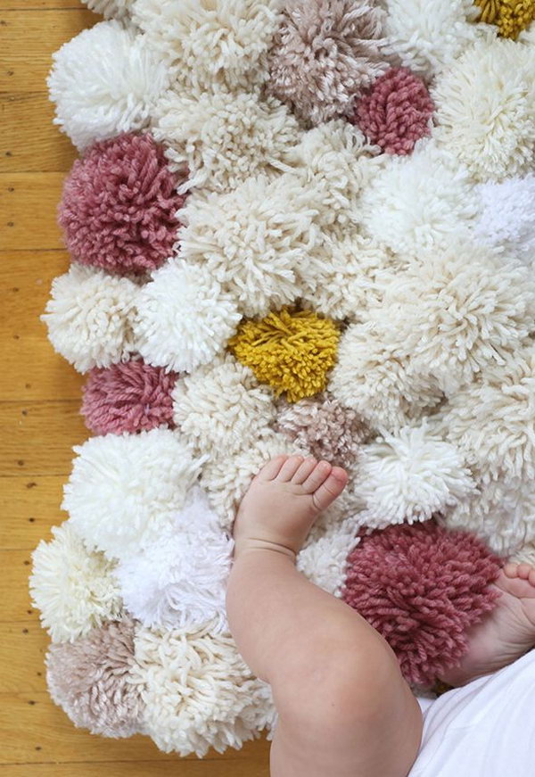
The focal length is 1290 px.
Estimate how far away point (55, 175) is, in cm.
89.0
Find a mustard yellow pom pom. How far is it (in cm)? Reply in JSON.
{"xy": [288, 351], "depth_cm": 83.7}
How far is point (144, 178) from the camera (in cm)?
83.6
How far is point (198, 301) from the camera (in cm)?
83.0
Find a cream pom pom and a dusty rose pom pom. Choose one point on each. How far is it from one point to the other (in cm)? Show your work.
Cream pom pom: at (225, 136), depth ≈ 83.0 cm
Dusty rose pom pom: at (423, 593), depth ≈ 83.1 cm
Difference in the image plane ≈ 32.1 cm
Depth difference = 83.1 - 83.0 = 0.1 cm
Total distance = √(difference in the image plane² + depth difference²) = √(32.1² + 0.1²) = 32.1 cm
